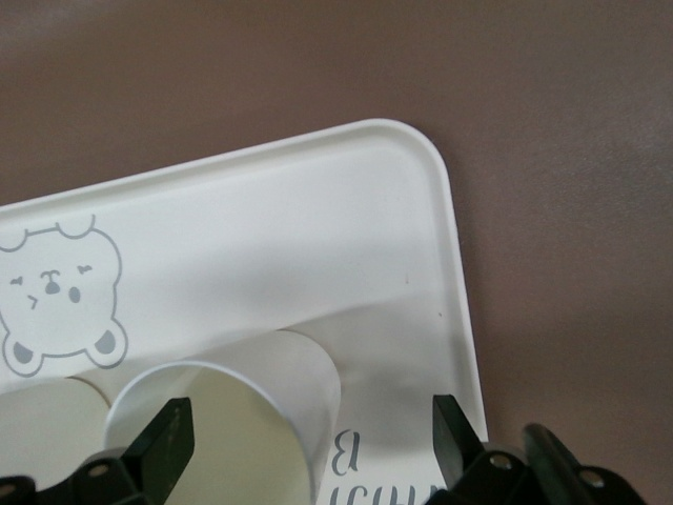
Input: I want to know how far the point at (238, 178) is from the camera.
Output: 21.3 centimetres.
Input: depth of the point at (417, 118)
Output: 19.2 centimetres.
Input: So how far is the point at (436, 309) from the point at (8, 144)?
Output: 27.5 centimetres.
